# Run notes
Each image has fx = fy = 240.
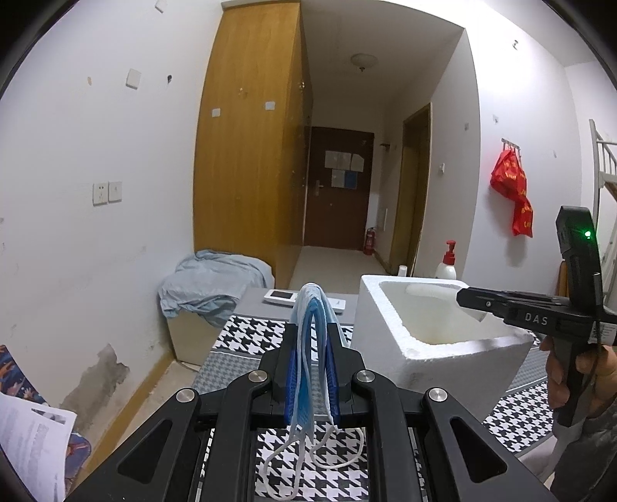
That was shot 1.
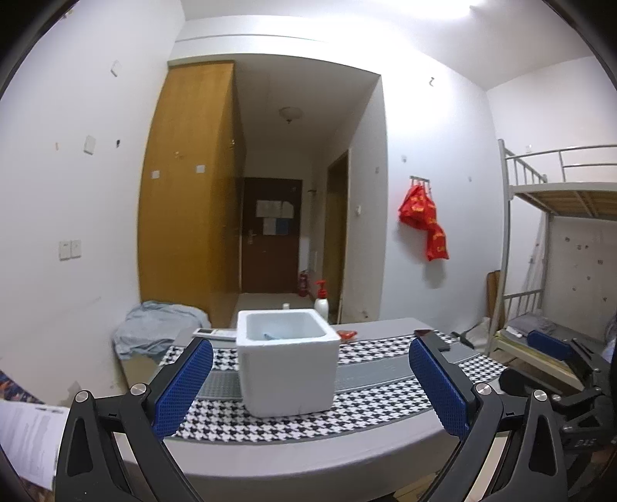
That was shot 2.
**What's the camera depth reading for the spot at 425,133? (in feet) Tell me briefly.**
The spot at 425,133 is at a depth of 5 feet.

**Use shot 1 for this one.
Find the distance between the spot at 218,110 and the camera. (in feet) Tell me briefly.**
The scene depth at the spot at 218,110 is 4 feet.

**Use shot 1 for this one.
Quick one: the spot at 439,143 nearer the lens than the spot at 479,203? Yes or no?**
no

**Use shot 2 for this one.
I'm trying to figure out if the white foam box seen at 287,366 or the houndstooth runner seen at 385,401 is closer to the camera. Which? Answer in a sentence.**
Checking the white foam box seen at 287,366 against the houndstooth runner seen at 385,401, the one with less depth is the white foam box.

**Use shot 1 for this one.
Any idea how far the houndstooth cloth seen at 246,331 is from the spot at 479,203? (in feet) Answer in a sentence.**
The spot at 479,203 lies at a distance from the houndstooth cloth seen at 246,331 of about 5 feet.

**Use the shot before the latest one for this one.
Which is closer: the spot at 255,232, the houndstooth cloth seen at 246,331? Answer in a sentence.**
Of the spot at 255,232 and the houndstooth cloth seen at 246,331, nearest the camera position is the houndstooth cloth seen at 246,331.

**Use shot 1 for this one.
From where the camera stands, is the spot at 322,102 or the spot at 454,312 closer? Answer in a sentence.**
When the spot at 322,102 and the spot at 454,312 are compared by distance to the camera, the closer is the spot at 454,312.

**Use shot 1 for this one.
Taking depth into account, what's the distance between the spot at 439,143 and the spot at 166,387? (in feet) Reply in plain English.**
Straight-line distance, the spot at 439,143 to the spot at 166,387: 9 feet.

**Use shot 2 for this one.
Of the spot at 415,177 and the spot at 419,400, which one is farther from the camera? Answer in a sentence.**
Depth comparison of the spot at 419,400 and the spot at 415,177: the farther is the spot at 415,177.

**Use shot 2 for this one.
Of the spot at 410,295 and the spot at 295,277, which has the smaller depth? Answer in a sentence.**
Of the spot at 295,277 and the spot at 410,295, the one nearer the lens is the spot at 410,295.

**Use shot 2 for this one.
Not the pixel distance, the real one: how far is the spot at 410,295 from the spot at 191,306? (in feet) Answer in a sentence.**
Measured point to point, the spot at 410,295 and the spot at 191,306 are 6 feet apart.

